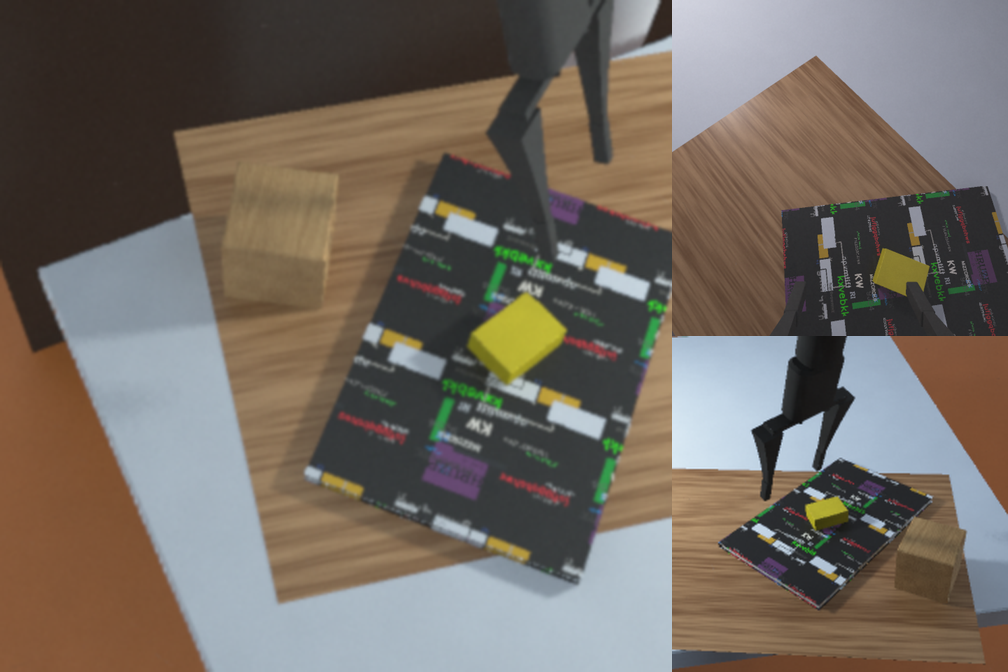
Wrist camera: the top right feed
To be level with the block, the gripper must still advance 2.6 inches.
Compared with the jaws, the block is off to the right.
